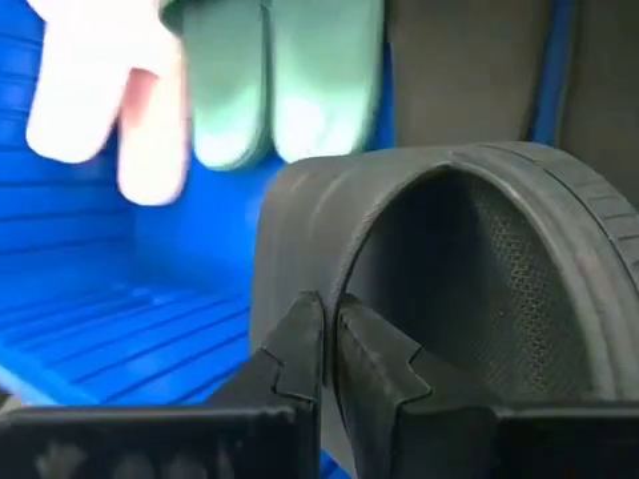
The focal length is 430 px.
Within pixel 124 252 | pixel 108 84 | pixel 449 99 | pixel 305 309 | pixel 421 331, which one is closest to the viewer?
pixel 305 309

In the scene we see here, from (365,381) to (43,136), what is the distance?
0.397 metres

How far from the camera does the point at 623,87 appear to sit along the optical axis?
0.244m

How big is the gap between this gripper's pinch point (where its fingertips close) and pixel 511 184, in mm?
55

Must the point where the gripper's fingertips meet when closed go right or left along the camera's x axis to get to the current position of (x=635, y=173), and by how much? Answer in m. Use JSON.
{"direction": "right", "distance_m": 0.167}

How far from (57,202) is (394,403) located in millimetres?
446

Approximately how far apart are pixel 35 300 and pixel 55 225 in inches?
3.12

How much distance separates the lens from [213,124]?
1.191 ft

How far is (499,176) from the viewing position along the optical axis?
114 mm

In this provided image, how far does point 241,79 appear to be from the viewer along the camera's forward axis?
13.47 inches

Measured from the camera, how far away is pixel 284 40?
0.319m

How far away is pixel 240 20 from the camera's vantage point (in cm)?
32.6

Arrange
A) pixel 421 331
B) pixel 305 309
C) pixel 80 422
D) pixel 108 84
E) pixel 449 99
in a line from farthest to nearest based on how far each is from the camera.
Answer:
pixel 108 84, pixel 449 99, pixel 421 331, pixel 305 309, pixel 80 422

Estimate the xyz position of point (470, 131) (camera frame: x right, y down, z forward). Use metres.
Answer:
(0.094, -0.068, 0.275)

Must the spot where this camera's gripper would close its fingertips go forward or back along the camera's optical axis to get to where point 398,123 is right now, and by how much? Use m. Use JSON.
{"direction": "forward", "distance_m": 0.191}

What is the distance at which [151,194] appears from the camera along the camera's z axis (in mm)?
437

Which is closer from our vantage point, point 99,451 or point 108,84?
point 99,451

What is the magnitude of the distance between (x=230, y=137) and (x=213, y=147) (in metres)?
0.020

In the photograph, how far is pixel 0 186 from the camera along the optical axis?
1.208 ft

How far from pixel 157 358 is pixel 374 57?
25.7 cm

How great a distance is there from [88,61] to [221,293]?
0.778ft

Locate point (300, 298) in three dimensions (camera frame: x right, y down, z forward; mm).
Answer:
(-5, 14, 101)

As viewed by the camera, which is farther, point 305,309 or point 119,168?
point 119,168

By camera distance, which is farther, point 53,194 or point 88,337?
point 53,194

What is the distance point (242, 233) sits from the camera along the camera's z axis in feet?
1.336

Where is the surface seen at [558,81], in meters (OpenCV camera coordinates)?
(0.141, -0.093, 0.262)

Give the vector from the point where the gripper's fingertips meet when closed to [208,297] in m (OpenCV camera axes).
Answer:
(-0.112, 0.038, 0.304)
